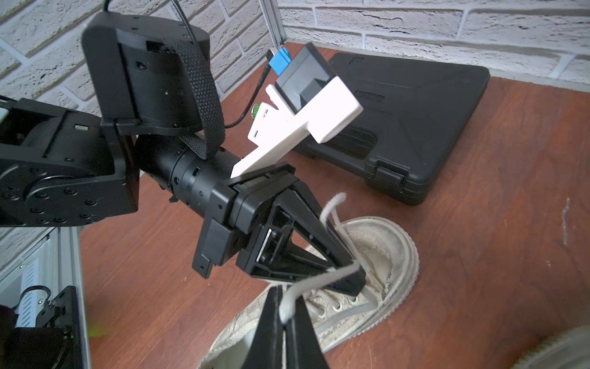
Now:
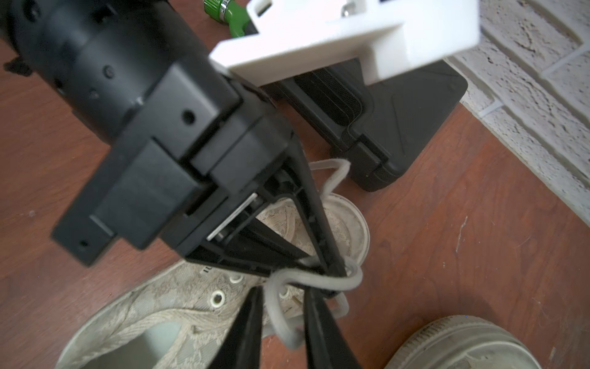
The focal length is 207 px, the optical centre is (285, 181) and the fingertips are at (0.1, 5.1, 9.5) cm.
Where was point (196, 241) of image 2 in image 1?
[252, 264]
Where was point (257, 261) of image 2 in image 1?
[295, 273]
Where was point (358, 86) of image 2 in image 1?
[366, 124]
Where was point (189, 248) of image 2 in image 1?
[250, 269]
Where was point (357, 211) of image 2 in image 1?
[391, 225]
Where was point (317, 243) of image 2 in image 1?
[324, 253]
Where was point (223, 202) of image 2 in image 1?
[257, 238]
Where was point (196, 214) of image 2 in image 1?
[247, 248]
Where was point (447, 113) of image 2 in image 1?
[470, 106]
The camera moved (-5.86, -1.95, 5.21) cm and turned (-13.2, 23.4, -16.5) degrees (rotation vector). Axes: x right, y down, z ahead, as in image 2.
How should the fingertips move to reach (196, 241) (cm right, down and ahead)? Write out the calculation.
In image 1: (252, 264)
Lens distortion: small
Without the rotation = (252, 264) rotated by (13.2, -23.4, 16.5) degrees = (140, 195)
Shift in x = 140 - 196 = -56 px
Pixels from centre = 140 - 285 = -145 px
Depth = (focal length · move right - pixels from centre · move ahead) / shift = (207 · (-5.86) - (-145) · 5.21) / (-56) = (-1213.02 - (-755.45)) / (-56) = -457.57 / (-56) = 8.2 cm
Right of the camera ≈ -3.5 cm
Down from the camera ≈ 2.2 cm
Offset = (right, down, depth) - fingertips = (-3.5, 2.2, 8.2) - (0.1, 5.1, 9.5) = (-3.6, -2.9, -1.3) cm
Between the fingers? no
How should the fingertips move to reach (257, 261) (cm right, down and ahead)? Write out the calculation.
In image 1: (295, 273)
Lens distortion: small
Without the rotation = (295, 273) rotated by (13.2, -23.4, 16.5) degrees = (189, 212)
Shift in x = 189 - 257 = -68 px
Pixels from centre = 189 - 285 = -96 px
Depth = (focal length · move right - pixels from centre · move ahead) / shift = (207 · (-5.86) - (-96) · 5.21) / (-68) = (-1213.02 - (-500.16)) / (-68) = -712.86 / (-68) = 10.5 cm
Right of the camera ≈ -1.4 cm
Down from the camera ≈ 3.8 cm
Offset = (right, down, depth) - fingertips = (-1.4, 3.8, 10.5) - (0.1, 5.1, 9.5) = (-1.5, -1.3, 1.0) cm
Between the fingers? maybe
